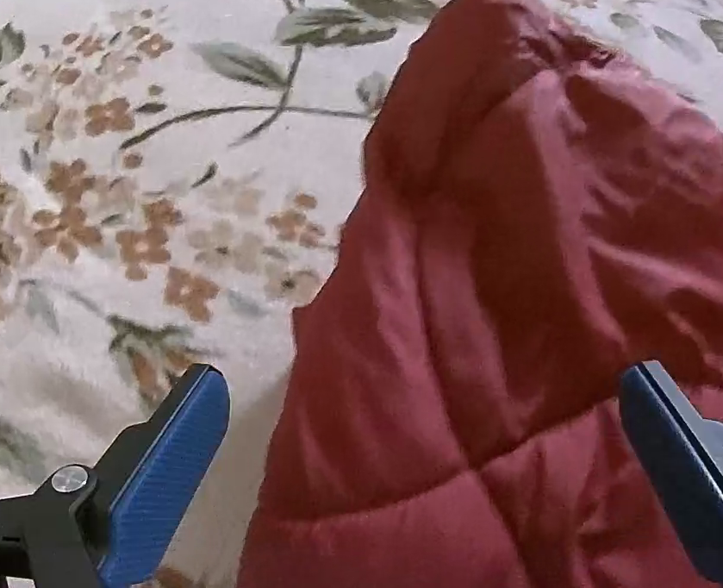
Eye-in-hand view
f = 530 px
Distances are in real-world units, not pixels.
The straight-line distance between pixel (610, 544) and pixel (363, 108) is 30.0cm.
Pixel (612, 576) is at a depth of 11.8cm.
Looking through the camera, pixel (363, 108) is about 34.4cm away.
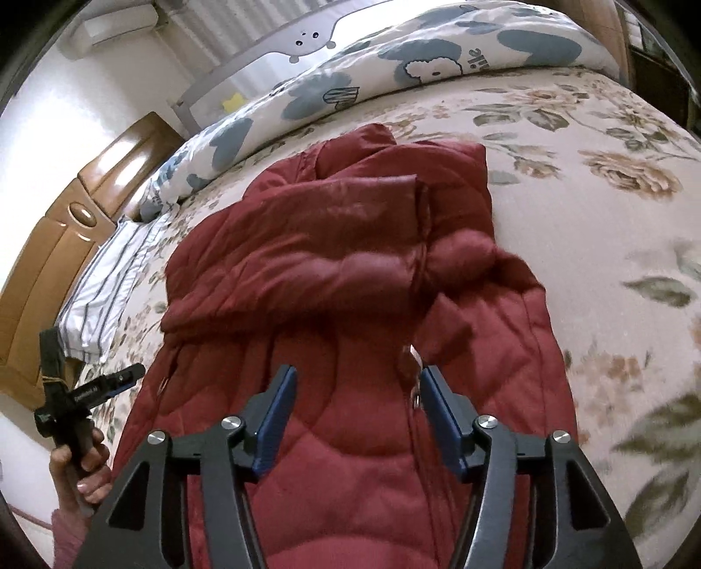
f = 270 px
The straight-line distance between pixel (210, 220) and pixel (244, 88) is 145.5cm.
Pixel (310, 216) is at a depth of 21.6cm.
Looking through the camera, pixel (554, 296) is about 16.5cm away.
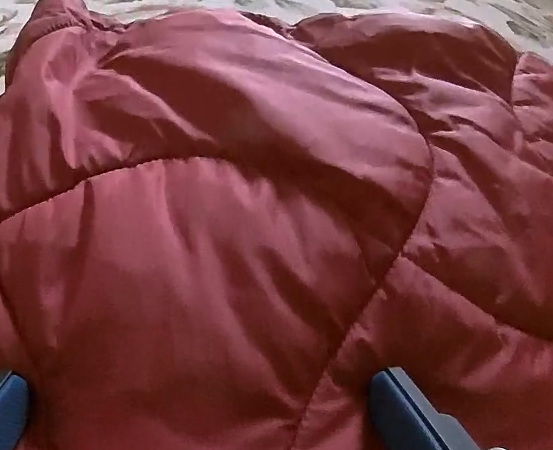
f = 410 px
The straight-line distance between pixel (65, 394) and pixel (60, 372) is 0.7cm.
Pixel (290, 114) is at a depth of 14.9cm.
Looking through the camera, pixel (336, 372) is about 11.7cm away.
